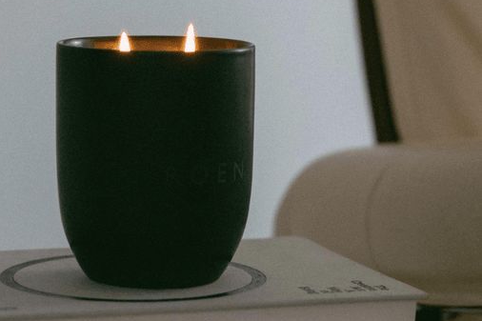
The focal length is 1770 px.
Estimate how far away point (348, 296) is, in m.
0.75
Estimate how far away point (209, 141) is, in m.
0.76
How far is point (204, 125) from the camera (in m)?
0.76
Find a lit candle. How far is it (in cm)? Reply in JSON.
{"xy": [154, 155], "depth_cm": 75.5}
